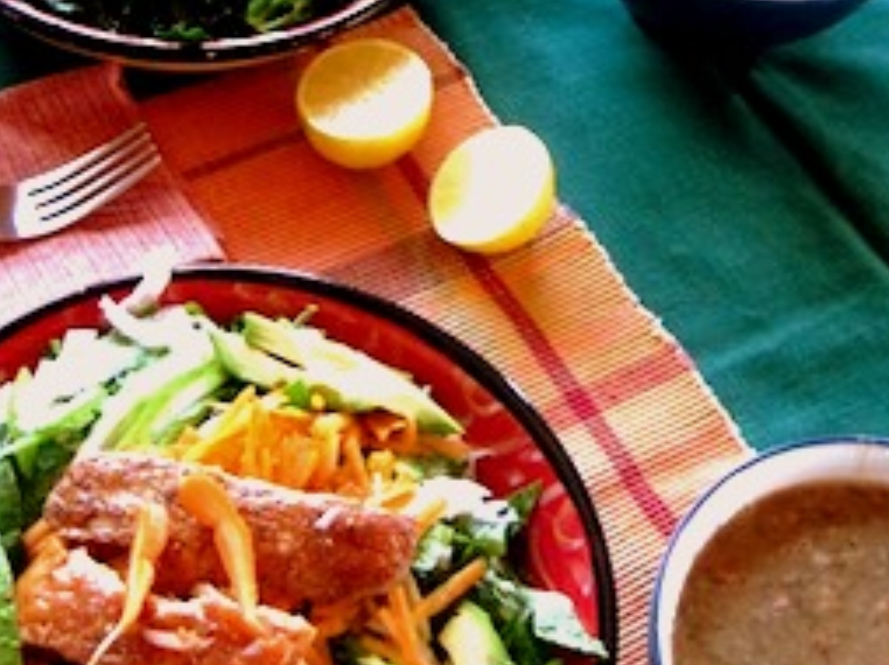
**Question:** Looking at this photo, what's the depth of the point at <803, 127> (metres)?
**Answer:** 1.081 meters.

**Question:** From this vantage point, how far off is the grilled salmon piece at <271, 512> (metres)?
**Answer:** 0.831 meters.

**Question:** how about the ceramic bowl at <498, 470>, is it farther than 0.4 meters from the camera
**Answer:** Yes.

**Question:** Measure the straight-line distance from the ceramic bowl at <498, 470> to the point at <117, 488>. Measure in metres.
**Answer:** 0.140 meters.

**Question:** In this photo, does the point at <463, 439> lie less than 0.51 meters from the point the shot was taken from?
**Answer:** No.

**Question:** What's the z-distance of the point at <68, 404> from the camera (metres)?
**Answer:** 0.864 meters.

**Question:** What is the distance between the camera and the point at <117, 488> (metres)?
**Answer:** 0.825 meters.

